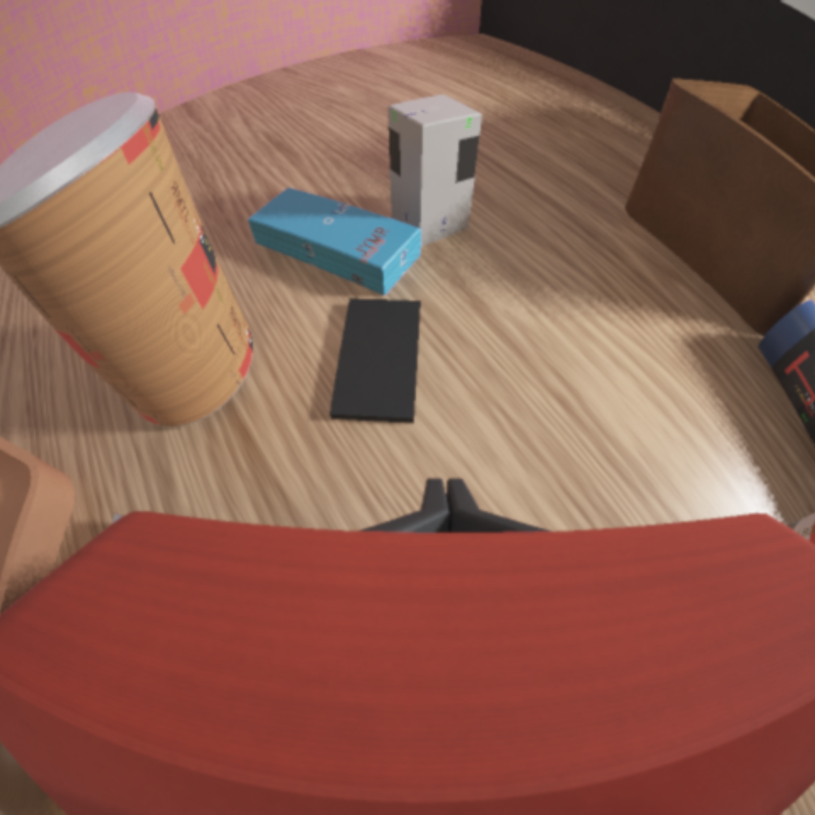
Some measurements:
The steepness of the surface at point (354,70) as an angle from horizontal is 0°.
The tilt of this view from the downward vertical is 28°.
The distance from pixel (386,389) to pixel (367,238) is 0.078 m.
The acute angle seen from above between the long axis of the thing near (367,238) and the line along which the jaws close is 30°.
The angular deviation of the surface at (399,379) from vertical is 90°.
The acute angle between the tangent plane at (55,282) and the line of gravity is 0°.
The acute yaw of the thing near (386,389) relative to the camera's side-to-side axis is 87°.
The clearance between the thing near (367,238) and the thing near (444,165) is 0.005 m.
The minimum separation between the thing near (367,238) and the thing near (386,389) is 0.006 m.
